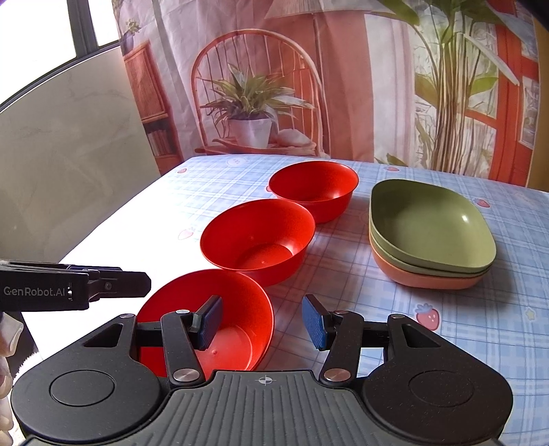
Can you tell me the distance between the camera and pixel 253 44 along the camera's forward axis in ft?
1.599

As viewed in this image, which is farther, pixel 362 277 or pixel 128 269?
pixel 128 269

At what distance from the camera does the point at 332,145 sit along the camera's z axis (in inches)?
23.23

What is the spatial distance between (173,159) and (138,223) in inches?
23.68

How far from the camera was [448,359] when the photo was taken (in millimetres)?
54

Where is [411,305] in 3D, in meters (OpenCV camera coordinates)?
(0.136, 0.062, 0.206)

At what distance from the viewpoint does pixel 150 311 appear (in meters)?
0.174

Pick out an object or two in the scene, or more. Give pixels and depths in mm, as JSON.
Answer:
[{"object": "pale wall", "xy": [69, 172], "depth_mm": 824}, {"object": "printed backdrop", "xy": [257, 86], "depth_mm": 566}]

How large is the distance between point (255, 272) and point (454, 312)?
192 millimetres

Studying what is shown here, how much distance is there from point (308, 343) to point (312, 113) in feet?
1.735

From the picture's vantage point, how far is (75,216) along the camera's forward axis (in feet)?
2.988

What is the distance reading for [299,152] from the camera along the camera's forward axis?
640 millimetres

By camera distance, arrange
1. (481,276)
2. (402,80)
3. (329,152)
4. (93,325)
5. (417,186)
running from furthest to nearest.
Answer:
(329,152), (402,80), (417,186), (93,325), (481,276)

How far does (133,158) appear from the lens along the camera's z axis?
1.036 metres

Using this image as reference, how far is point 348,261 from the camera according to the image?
0.878 feet

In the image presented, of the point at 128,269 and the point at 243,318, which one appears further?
the point at 128,269

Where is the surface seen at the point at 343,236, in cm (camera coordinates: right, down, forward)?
(9.5, -0.2, 29.9)

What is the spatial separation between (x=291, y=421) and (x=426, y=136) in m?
0.584
